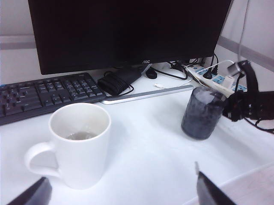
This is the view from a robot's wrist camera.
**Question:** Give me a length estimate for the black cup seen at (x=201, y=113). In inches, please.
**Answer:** 4.7 in

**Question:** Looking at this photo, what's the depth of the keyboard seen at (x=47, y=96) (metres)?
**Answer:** 0.465 m

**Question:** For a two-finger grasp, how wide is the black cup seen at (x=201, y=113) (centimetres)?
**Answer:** 7.1 cm

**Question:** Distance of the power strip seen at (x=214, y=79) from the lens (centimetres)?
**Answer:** 77.6 cm

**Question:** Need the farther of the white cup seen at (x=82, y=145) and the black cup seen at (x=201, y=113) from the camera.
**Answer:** the black cup

